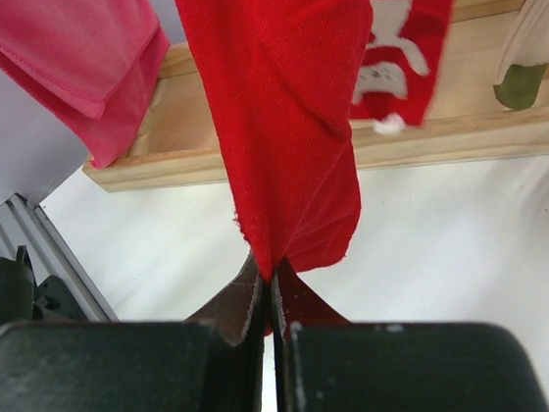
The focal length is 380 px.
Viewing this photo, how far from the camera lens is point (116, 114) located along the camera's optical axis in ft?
1.618

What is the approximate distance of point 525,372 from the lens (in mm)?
32

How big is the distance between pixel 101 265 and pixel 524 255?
0.449 metres

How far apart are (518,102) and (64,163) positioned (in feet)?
2.108

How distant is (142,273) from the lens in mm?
440

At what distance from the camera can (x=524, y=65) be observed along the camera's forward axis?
306 mm

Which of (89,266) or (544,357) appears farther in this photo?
(89,266)

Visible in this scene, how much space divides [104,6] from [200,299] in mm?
384

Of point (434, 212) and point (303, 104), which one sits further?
point (434, 212)

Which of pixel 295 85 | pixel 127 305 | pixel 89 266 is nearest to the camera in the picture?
pixel 295 85

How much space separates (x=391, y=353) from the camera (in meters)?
0.032

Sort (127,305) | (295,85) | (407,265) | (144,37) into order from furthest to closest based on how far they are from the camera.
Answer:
(144,37), (127,305), (407,265), (295,85)

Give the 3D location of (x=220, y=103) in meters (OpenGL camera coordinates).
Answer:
(-0.016, 0.029, -0.109)

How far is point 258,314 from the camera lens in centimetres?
8.4

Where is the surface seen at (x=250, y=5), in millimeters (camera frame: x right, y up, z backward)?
(-6, 54, -102)

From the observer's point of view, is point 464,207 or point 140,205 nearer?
point 464,207

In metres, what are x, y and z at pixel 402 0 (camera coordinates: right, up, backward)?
(0.073, 0.117, -0.215)

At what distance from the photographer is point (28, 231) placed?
0.542m

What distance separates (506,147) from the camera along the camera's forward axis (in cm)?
36.1

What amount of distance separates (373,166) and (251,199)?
12.73 inches

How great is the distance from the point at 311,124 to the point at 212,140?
0.412 metres

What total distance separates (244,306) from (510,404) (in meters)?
0.065

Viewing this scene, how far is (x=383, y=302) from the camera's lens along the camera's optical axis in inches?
13.33
